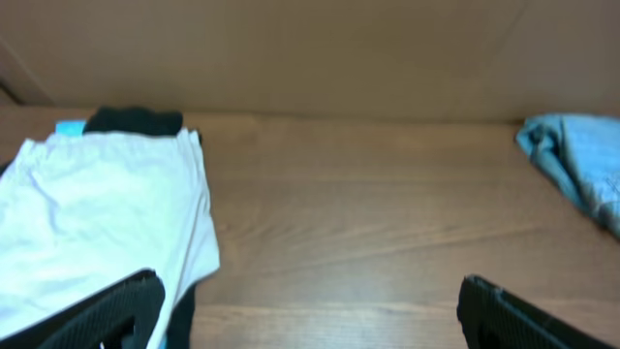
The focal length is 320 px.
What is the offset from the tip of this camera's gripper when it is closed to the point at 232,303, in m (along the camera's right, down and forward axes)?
(-0.105, 0.137, 0.321)

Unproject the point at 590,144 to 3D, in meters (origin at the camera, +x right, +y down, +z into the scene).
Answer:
(0.523, -0.058, 0.583)

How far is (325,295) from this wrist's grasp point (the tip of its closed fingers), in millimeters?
364

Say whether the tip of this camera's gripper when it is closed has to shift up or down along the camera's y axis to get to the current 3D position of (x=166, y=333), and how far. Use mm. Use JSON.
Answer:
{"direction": "down", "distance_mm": 155}

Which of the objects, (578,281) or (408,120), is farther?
(408,120)

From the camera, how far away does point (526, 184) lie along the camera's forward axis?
0.589 meters

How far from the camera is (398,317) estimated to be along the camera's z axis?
16.69 inches

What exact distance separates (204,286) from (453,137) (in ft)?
1.799

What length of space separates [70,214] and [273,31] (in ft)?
1.302

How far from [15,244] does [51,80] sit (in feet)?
1.089

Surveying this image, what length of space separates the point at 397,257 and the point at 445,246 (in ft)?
0.272

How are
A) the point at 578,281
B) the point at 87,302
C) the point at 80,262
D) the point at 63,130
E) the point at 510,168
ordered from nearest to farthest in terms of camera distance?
the point at 87,302
the point at 80,262
the point at 578,281
the point at 63,130
the point at 510,168

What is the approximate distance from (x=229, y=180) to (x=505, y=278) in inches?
18.21

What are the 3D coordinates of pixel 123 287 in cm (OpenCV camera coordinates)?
(-4.7, 2.8, 7.7)

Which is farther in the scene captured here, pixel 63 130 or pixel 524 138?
pixel 524 138

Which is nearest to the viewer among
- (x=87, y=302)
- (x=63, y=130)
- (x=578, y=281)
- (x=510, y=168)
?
(x=87, y=302)

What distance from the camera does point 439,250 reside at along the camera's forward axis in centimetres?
49.1

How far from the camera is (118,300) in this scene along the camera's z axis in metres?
0.075

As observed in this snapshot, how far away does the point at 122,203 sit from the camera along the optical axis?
0.460m

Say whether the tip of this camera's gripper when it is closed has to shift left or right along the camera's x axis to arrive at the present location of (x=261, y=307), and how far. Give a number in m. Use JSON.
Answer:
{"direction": "left", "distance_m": 0.066}

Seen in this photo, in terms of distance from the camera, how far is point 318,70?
1.824ft

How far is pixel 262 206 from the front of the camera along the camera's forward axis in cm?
51.3

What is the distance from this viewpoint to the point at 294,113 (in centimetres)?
64.9

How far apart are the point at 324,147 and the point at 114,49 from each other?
39.2 centimetres

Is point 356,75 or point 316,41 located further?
point 356,75

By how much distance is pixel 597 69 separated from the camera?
573mm

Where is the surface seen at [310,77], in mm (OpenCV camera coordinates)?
(-2, -178, 568)
